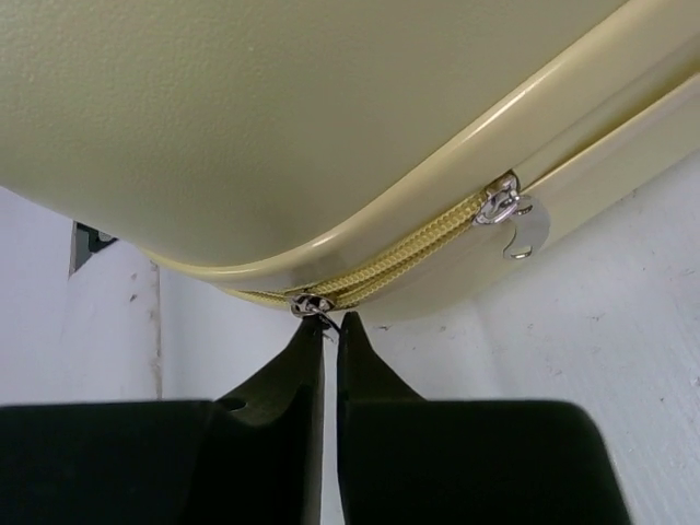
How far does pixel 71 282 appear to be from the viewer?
16.21 inches

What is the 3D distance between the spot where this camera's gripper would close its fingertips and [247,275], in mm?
45

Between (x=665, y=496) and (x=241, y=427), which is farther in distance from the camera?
(x=665, y=496)

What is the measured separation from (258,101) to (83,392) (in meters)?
0.369

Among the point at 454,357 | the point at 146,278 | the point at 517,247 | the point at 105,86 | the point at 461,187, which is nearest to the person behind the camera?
the point at 105,86

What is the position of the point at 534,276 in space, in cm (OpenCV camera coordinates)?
(8.9, 0.5, 21.1)

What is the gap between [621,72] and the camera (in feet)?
0.292

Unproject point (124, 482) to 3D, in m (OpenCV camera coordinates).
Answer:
(-0.016, 0.015, 0.030)

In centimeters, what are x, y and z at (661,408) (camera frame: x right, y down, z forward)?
(12.4, 5.7, 17.2)

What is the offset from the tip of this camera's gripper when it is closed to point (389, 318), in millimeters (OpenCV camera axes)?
(20, 2, 21)

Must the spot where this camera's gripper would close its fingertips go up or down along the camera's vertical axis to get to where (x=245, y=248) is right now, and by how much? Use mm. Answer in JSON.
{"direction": "up", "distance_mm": 23}

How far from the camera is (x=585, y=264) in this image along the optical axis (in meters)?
0.201

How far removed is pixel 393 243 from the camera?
111 millimetres

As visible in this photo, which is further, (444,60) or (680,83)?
(680,83)

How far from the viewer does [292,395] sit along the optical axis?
79 mm

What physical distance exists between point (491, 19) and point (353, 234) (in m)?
0.051

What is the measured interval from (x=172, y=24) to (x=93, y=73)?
1.5cm

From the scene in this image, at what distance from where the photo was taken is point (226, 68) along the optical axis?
2.71 inches

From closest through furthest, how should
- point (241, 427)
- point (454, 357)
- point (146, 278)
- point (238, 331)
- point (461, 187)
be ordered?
point (241, 427), point (461, 187), point (454, 357), point (238, 331), point (146, 278)

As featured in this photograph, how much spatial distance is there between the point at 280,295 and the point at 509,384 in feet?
0.417

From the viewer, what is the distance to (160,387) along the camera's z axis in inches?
12.23

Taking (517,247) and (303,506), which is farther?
(517,247)

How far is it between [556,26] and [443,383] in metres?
0.172

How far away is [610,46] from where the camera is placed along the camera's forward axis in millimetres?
83

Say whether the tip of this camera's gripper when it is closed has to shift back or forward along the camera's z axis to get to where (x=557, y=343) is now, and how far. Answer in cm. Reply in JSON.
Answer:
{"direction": "forward", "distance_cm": 4.8}

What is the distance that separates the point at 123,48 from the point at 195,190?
2.9 cm

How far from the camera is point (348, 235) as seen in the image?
0.336 feet
